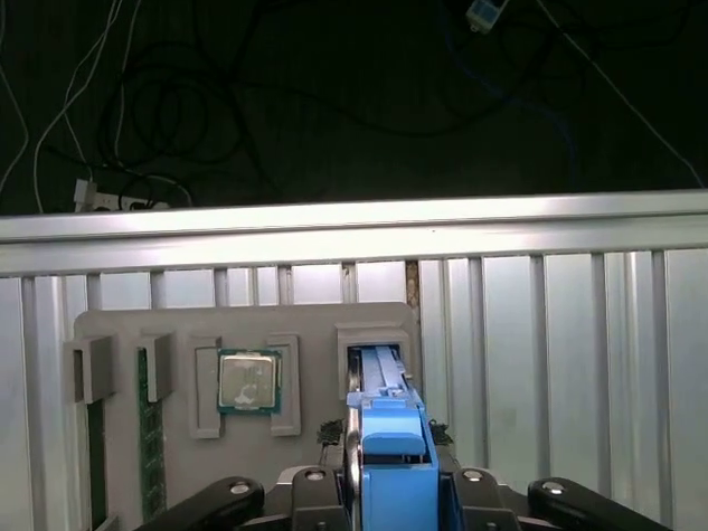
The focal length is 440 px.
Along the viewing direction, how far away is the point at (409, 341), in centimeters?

26.5 cm from the camera.

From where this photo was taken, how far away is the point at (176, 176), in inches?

Approximately 43.1 in.

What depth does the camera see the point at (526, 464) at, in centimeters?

The point at (526, 464) sits about 27.8 cm away.

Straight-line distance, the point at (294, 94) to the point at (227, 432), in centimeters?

Around 98.0 cm.

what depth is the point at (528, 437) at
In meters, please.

0.278 m, roughly.

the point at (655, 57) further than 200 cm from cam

no

